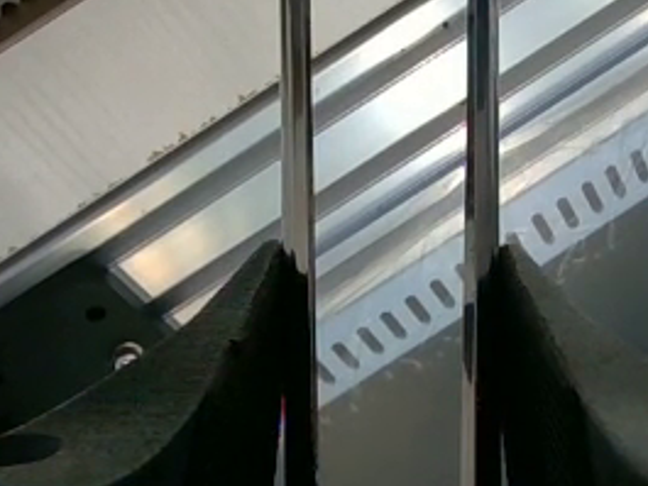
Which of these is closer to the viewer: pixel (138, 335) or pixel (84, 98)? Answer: pixel (84, 98)
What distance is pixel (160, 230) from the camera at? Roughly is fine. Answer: about 0.32 metres
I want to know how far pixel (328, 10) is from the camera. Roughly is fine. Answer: about 0.28 metres
